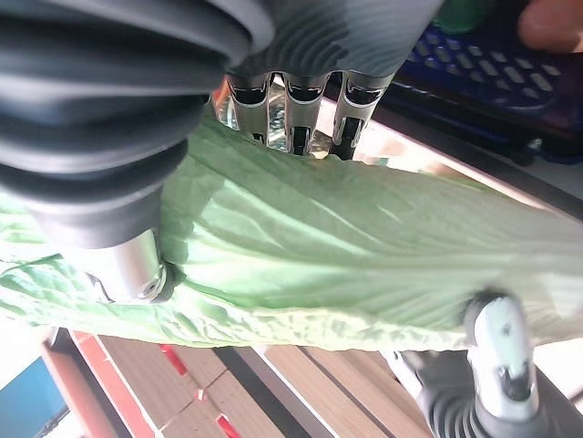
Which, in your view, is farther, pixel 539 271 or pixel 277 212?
pixel 539 271

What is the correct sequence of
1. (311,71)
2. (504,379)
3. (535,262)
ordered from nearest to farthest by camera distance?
(311,71), (504,379), (535,262)

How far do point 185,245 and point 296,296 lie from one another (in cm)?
4.4

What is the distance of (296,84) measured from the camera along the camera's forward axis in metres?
0.12

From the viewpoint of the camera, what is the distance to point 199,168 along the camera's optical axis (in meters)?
0.10

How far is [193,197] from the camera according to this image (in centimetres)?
9.7

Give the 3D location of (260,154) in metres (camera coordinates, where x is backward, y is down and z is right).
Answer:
(-0.110, -0.030, -0.007)

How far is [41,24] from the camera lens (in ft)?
0.11

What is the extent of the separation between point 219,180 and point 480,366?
136mm

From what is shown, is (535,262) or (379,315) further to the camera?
(535,262)

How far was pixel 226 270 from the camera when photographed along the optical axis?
0.324ft

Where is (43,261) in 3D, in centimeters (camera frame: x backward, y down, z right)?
(-10.1, 1.0, -8.2)

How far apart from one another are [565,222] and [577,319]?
64mm

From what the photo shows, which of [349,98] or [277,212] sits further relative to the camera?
[349,98]

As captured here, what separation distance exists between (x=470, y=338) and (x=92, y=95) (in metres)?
0.15

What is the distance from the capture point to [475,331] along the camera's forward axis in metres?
0.12

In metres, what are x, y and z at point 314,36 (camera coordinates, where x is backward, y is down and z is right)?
(-0.073, -0.049, 0.009)

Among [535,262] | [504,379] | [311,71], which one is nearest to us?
[311,71]

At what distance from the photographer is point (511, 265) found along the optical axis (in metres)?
0.17

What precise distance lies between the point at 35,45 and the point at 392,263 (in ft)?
0.37

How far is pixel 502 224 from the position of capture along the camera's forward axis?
121 millimetres

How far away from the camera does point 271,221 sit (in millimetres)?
100

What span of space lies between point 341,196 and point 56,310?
114 millimetres
